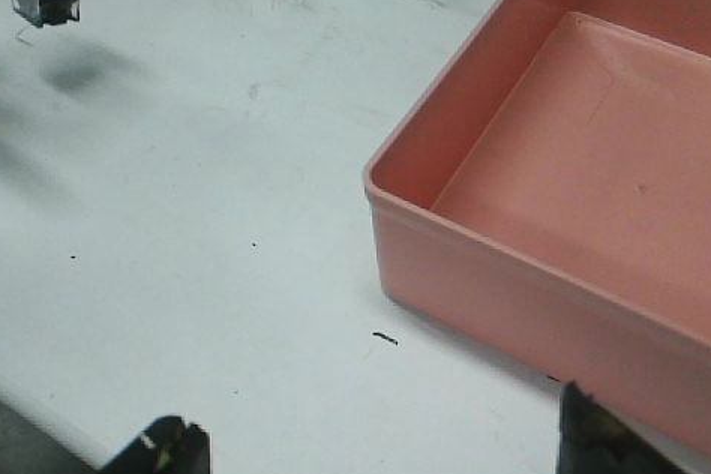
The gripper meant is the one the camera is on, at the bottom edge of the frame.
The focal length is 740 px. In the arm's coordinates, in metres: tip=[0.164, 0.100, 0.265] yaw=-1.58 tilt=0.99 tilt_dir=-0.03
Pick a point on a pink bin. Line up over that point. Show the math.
Pink bin: pixel (611, 194)
Going straight down, the gripper lands: below the image
Offset right in the image: about 0.158 m
Offset up in the image: about 0.268 m
Image right, in the arm's axes = (cos(yaw), sin(yaw)) = (cos(-1.58), sin(-1.58)) = (-0.009, -1.000)
Image up, in the arm's axes = (-sin(yaw), cos(yaw)) = (1.000, -0.009)
Move = offset right * image right + offset up * image up = 0.158 * (-0.009, -1.000) + 0.268 * (1.000, -0.009) = (0.267, -0.160) m
New position = tip + move = (0.164, 0.100) + (0.267, -0.160) = (0.431, -0.060) m
Distance to move = sqrt(0.267^2 + (-0.160)^2) = 0.311 m
Lined up to begin with (within 0.02 m)? 0.311 >= 0.02, so no
